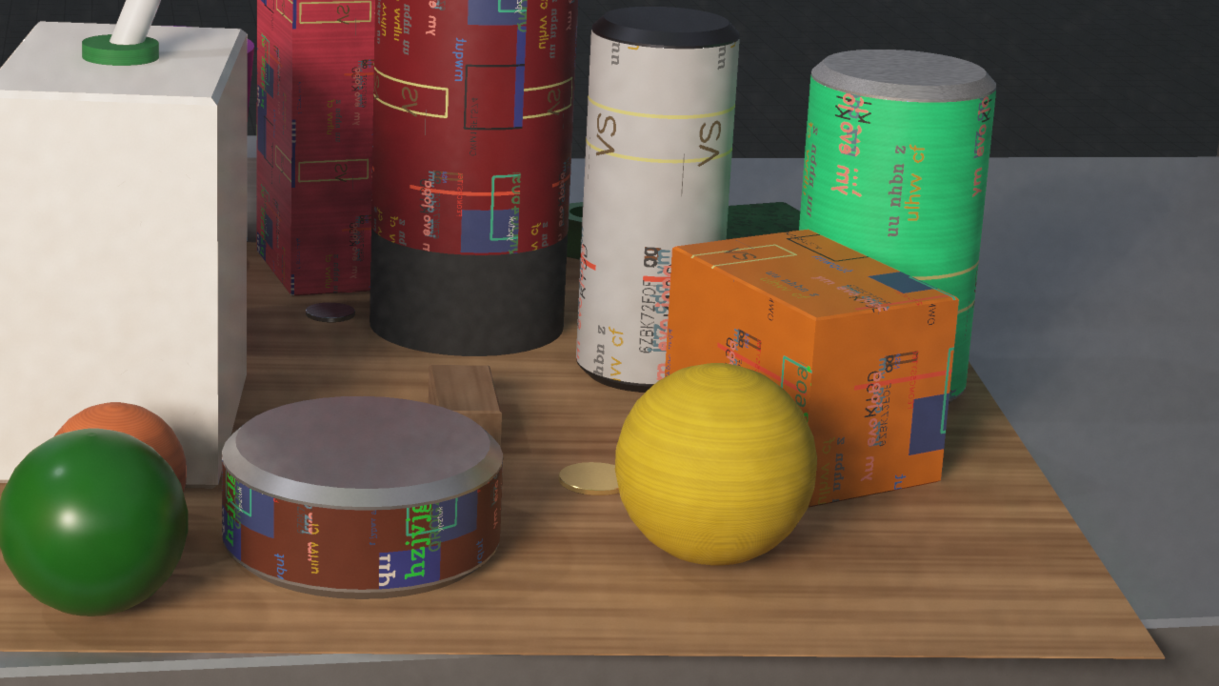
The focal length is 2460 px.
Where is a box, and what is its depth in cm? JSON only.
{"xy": [826, 349], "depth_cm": 78.7}
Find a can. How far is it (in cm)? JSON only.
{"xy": [361, 496], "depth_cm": 70.9}
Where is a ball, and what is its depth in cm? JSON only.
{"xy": [92, 522], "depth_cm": 67.3}
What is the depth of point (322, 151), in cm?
97.1
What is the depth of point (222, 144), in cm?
77.4
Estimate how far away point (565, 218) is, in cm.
94.1
